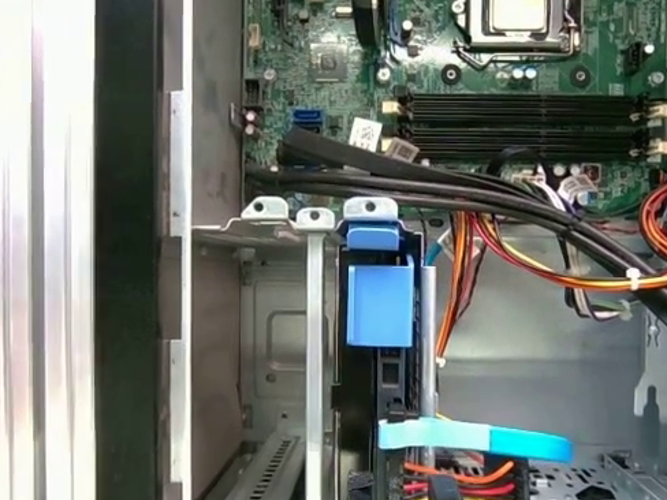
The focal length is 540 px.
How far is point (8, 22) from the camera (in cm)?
32.9
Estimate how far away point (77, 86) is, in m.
0.33
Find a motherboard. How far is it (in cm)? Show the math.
Position in the image: (462, 55)
Endpoints: (245, 81), (666, 81)
Apparent size = 666 - 245 = 421 px
Real size ≈ 24.3 cm
Distance = focal length · real size / apparent size = 540 · 24.3 / 421 = 31.2 cm
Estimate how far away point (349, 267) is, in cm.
17.5
